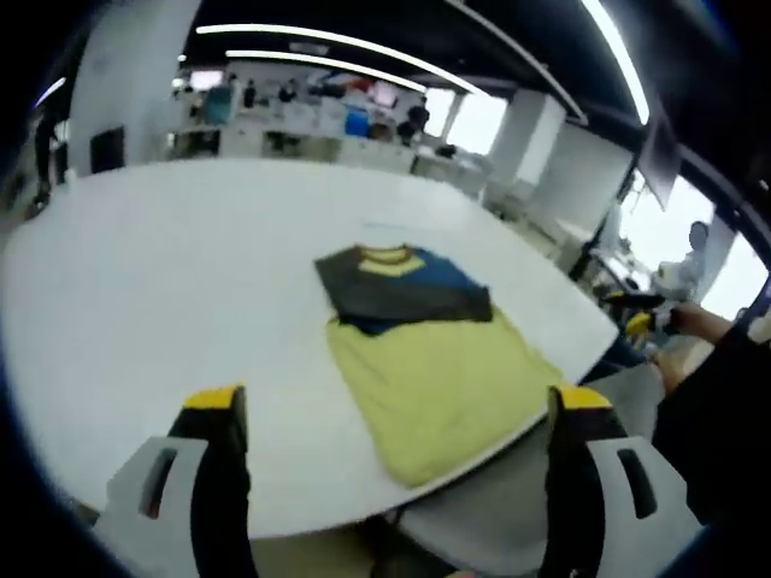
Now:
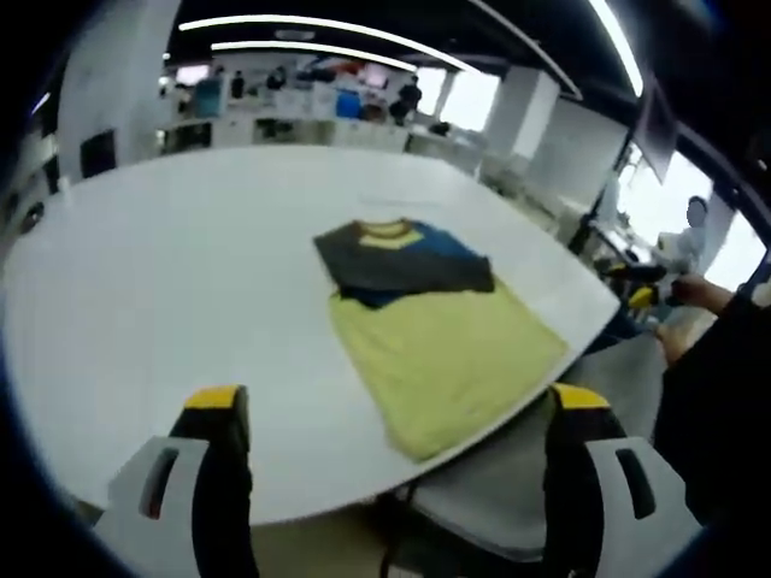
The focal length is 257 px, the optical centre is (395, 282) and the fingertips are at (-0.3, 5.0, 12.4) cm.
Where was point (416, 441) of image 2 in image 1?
[407, 467]
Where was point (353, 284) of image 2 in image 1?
[352, 311]
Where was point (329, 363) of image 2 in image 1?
[324, 387]
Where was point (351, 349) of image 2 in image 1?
[347, 376]
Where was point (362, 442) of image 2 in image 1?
[354, 466]
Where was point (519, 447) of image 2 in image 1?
[509, 476]
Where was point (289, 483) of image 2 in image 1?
[287, 498]
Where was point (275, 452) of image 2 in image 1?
[273, 468]
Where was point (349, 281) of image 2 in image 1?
[348, 307]
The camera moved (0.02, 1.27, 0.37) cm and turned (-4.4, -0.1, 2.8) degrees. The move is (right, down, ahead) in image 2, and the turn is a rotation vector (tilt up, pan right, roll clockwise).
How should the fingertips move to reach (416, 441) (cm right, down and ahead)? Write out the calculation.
Same point in image 1: (407, 467)
Lens distortion: too large to triangulate
Depth ≈ 23.0 cm
Right of the camera ≈ 2.2 cm
Down from the camera ≈ 16.6 cm
Offset = (right, down, depth) − fingertips = (2.2, 16.6, 23.0) − (-0.3, 5.0, 12.4) = (2.5, 11.6, 10.6) cm
Is that point where the fingertips would close? no
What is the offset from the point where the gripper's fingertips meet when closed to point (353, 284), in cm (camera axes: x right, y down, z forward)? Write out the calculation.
Same point in image 1: (352, 311)
Lens distortion: small
Without the rotation = (352, 311) rotated by (4.4, 0.1, -2.8) degrees = (354, 293)
Disparity in y = 293 − 284 = 9 px, too small to triangulate
Depth ≈ 36.9 cm
Right of the camera = (x − centre x) × depth / focal length = (353 − 395) × 36.9 / 257 = -6.0 cm
Down from the camera = (y − centre y) × depth / focal length = (284 − 282) × 36.9 / 257 = 0.3 cm
Offset = (right, down, depth) − fingertips = (-6.0, 0.3, 36.9) − (-0.3, 5.0, 12.4) = (-5.7, -4.7, 24.5) cm
Is that point where the fingertips would close? no
